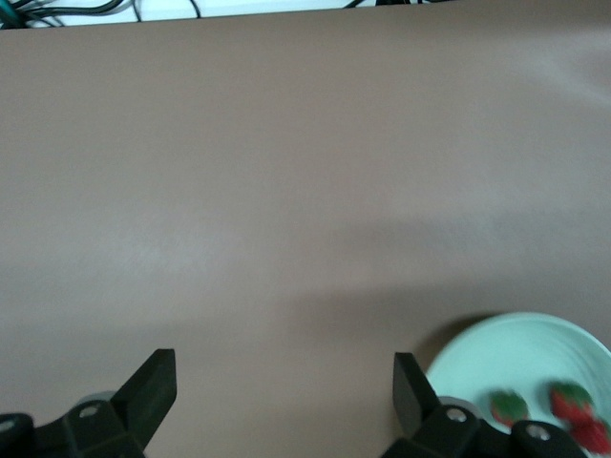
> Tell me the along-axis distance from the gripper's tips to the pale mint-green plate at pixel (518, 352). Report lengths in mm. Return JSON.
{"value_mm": 174}
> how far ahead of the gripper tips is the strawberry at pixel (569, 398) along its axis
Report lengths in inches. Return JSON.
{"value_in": 6.0}
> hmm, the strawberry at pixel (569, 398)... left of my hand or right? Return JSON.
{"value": "right"}
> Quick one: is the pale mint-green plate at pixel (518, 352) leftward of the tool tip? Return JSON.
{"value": false}
